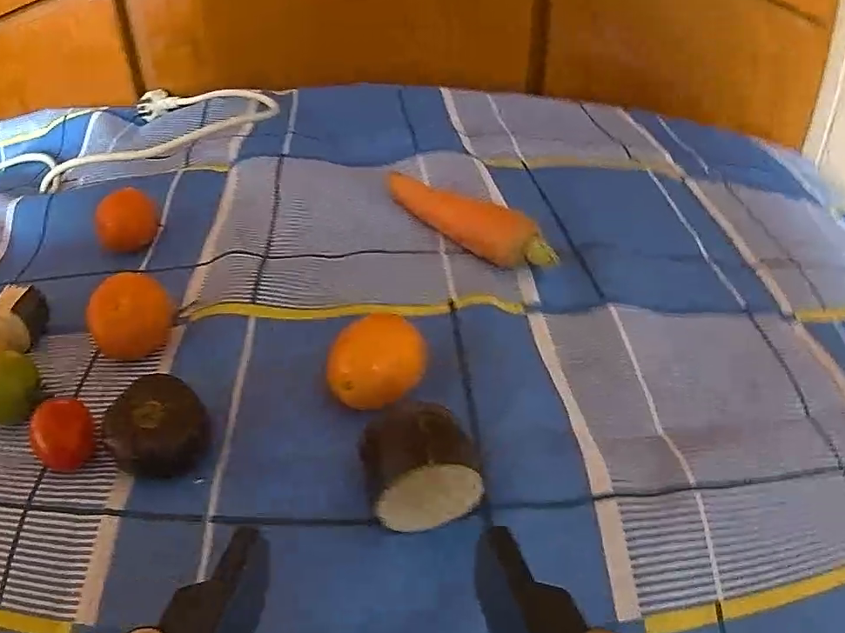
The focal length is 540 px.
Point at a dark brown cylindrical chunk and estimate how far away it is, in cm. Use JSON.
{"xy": [418, 454], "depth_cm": 15.5}
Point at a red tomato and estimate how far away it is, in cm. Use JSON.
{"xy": [60, 426], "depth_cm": 18.1}
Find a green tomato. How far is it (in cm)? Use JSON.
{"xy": [7, 379], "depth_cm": 19.4}
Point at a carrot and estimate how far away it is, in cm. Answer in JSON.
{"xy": [500, 234], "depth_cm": 25.1}
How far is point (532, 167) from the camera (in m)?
0.34
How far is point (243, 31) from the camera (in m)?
0.40
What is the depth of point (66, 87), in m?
0.42
